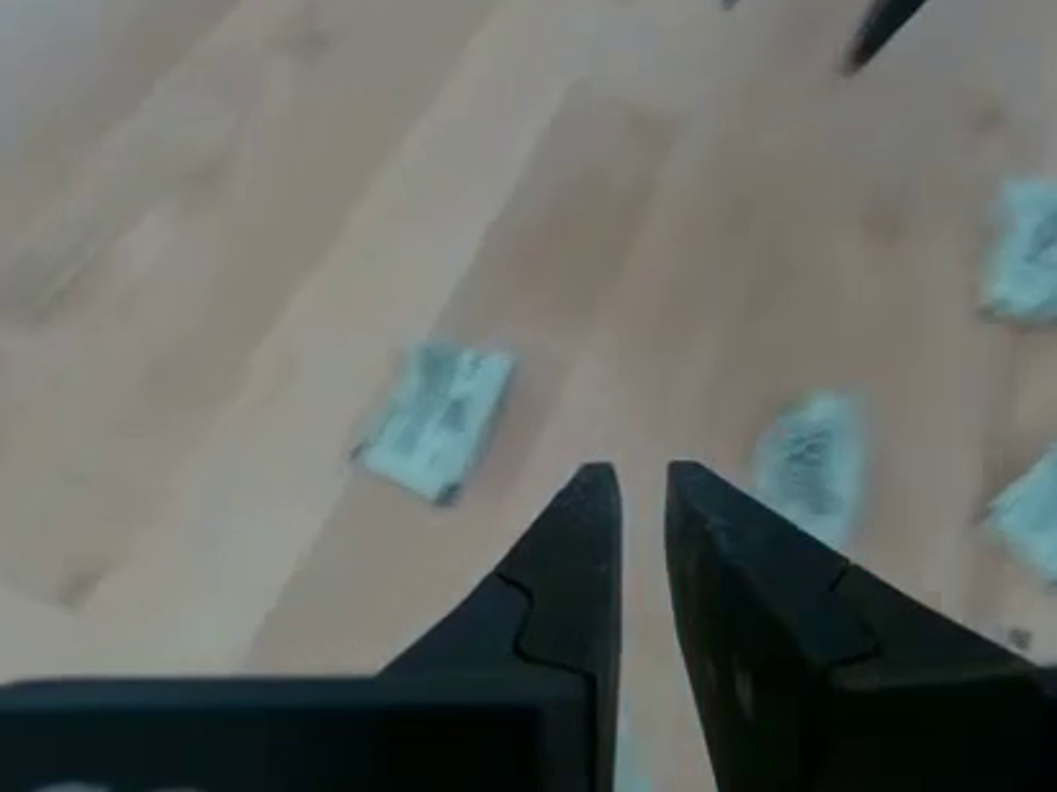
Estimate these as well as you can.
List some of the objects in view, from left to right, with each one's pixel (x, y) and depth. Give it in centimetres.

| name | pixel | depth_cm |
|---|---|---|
| light green packet | [433, 430] | 25.5 |
| light green packet | [811, 461] | 26.2 |

